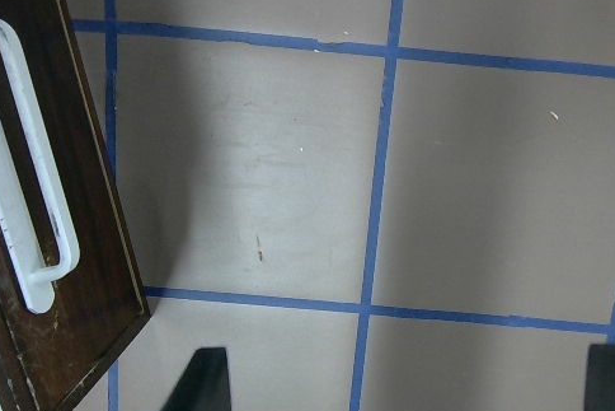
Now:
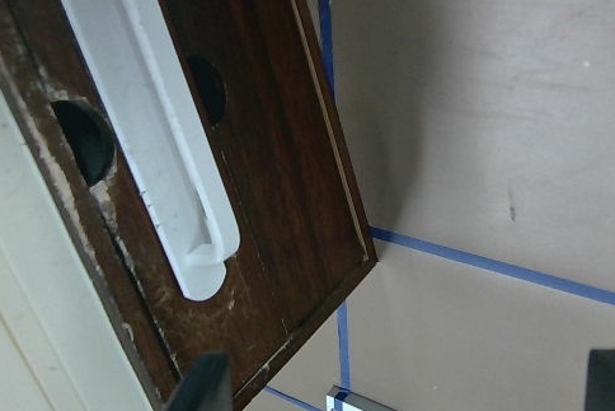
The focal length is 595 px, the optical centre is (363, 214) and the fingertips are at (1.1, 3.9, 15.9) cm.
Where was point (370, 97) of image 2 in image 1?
[147, 178]
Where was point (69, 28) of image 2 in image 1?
out of view
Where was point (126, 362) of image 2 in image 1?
out of view
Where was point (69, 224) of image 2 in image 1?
out of view
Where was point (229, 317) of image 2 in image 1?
[55, 335]
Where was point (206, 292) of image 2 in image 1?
[43, 306]
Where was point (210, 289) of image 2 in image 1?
[45, 305]
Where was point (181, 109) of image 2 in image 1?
[46, 153]
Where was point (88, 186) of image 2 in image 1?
out of view
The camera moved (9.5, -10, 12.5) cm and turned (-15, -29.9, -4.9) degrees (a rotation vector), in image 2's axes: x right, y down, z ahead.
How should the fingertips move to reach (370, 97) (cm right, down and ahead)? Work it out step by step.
In image 1: (147, 178)
Lens distortion: small
Corrected for the turn = (147, 178) rotated by (15, 29.9, 4.9) degrees = (477, 12)
Parallax in x = 477 - 370 = 107 px
Pixels from centre = 477 - 363 = 114 px
Depth = (focal length · move right - pixels from centre · move ahead) / parallax = (595 · 9.5 - 114 · 12.5) / 107 = (5652.5 - 1425) / 107 = 4227.5 / 107 = 39.5 cm
Right of the camera = (x - centre x) · depth / focal length = (370 - 363) · 39.5 / 595 = 0.5 cm
Down from the camera = (y - centre y) · depth / focal length = (97 - 214) · 39.5 / 595 = -7.8 cm
Offset = (right, down, depth) - fingertips = (0.5, -7.8, 39.5) - (1.1, 3.9, 15.9) = (-0.6, -11.7, 23.6) cm
Between the fingers? no
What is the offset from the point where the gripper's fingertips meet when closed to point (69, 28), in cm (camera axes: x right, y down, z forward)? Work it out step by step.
In image 1: out of view, so can't triangulate
Estimated depth ≈ 25.4 cm
Right of the camera = (x - centre x) · depth / focal length = (69 - 363) · 25.4 / 595 = -12.6 cm
Down from the camera = (y - centre y) · depth / focal length = (28 - 214) · 25.4 / 595 = -7.9 cm
Offset = (right, down, depth) - fingertips = (-12.6, -7.9, 25.4) - (1.1, 3.9, 15.9) = (-13.7, -11.8, 9.5) cm
Between the fingers? no
